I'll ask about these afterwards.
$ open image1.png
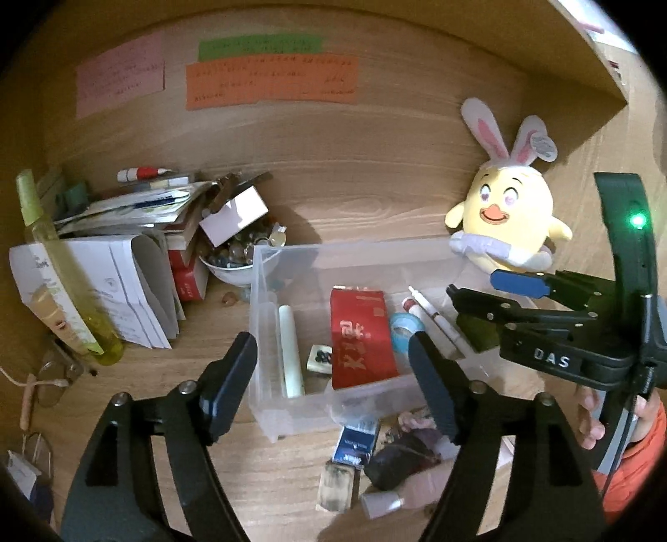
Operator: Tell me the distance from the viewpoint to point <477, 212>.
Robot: Somewhere near 32.9 cm.
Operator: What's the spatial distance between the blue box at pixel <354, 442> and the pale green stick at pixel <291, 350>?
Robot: Straight line: 9.7 cm.
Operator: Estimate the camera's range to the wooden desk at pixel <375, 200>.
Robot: Around 36.8 cm.
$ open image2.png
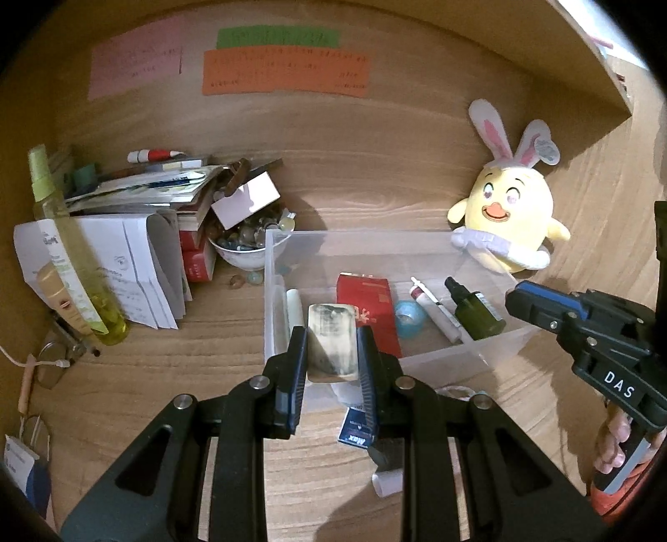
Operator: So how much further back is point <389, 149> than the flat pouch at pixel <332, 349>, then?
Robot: by 20.9 cm
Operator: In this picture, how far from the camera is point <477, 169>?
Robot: Roughly 37.7 cm.
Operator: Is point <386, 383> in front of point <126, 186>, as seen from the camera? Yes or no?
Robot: yes
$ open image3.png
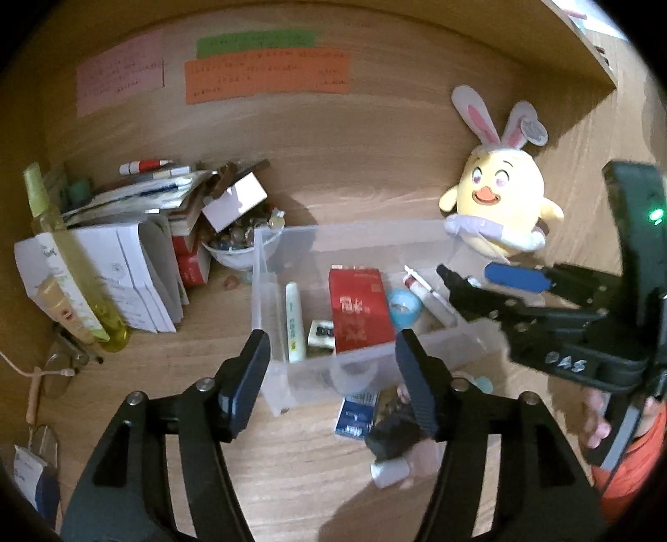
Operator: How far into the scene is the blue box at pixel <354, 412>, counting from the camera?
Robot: Close to 18.2 cm.
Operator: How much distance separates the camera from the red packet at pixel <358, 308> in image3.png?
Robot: It's 24.2 cm away.
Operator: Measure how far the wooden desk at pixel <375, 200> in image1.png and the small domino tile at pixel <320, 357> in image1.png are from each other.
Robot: Around 24.9 cm, point to point.
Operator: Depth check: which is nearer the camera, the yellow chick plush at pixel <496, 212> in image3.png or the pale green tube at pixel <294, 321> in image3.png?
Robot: The pale green tube is in front.
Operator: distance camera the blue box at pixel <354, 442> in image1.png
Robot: Close to 16.5 cm.
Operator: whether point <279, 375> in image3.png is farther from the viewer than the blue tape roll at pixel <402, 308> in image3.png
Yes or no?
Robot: no
